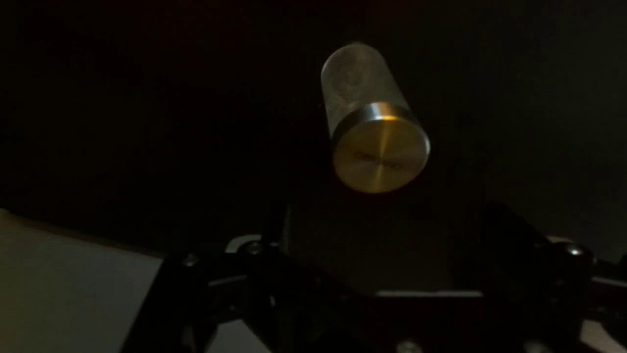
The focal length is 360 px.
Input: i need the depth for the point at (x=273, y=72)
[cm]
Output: Somewhere near 21.6 cm.
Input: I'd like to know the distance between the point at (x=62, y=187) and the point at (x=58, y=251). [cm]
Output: I'd say 6.0 cm.
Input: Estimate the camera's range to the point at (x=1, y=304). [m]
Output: Around 0.264 m.
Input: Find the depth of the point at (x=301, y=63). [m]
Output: Close to 0.213 m.
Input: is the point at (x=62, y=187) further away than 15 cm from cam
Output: Yep
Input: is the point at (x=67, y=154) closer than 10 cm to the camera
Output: Nope
